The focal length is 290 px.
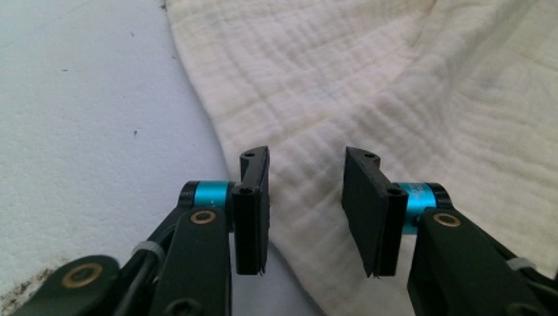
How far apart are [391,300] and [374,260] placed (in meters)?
0.019

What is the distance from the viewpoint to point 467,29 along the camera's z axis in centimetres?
13.8

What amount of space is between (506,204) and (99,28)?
21.0 centimetres

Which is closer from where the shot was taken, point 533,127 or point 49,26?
point 533,127

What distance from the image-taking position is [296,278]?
0.090 metres

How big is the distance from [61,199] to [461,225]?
134 mm

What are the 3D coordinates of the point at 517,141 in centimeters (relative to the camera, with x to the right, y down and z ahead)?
(8.9, -0.6, 10.4)

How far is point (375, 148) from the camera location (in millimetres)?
102

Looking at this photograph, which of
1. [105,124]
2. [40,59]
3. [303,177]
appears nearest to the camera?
[303,177]

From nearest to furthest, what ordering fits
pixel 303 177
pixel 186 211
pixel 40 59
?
pixel 186 211 → pixel 303 177 → pixel 40 59

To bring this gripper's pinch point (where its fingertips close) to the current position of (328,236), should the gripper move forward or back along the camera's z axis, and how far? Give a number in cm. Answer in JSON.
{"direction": "back", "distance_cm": 2.4}

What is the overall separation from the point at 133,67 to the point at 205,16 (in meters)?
0.050

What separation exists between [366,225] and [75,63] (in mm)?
161

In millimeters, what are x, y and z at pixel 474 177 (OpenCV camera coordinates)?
(69, 7, 99)

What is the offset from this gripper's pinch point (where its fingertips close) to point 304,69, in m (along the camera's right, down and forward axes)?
(0.002, -0.047, 0.019)

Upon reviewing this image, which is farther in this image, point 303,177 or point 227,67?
point 227,67

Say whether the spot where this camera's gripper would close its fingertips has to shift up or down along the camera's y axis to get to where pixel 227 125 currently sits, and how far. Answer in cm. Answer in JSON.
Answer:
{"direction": "up", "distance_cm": 1.9}

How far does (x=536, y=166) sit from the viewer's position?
0.323 ft

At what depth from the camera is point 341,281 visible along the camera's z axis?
82mm

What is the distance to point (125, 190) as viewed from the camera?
111mm

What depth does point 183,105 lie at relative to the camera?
0.133 m

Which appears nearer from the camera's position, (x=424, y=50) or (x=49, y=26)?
(x=424, y=50)

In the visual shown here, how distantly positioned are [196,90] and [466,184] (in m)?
0.119

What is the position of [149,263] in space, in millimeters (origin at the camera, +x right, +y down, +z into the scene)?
(-28, 23, 62)

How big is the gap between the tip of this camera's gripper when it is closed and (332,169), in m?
0.016

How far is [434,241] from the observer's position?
6.0 cm

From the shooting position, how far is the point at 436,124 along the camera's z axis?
0.359ft
